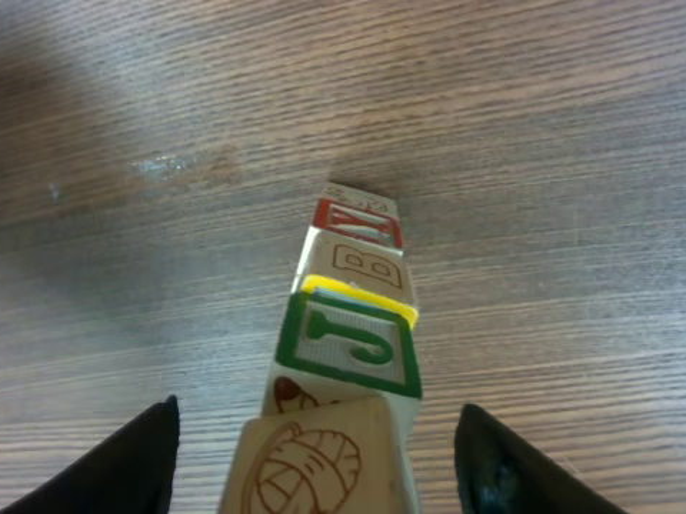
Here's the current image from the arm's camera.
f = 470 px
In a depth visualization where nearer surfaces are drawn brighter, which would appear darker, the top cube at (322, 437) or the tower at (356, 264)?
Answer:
the tower
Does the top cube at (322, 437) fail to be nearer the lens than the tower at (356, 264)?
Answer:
no
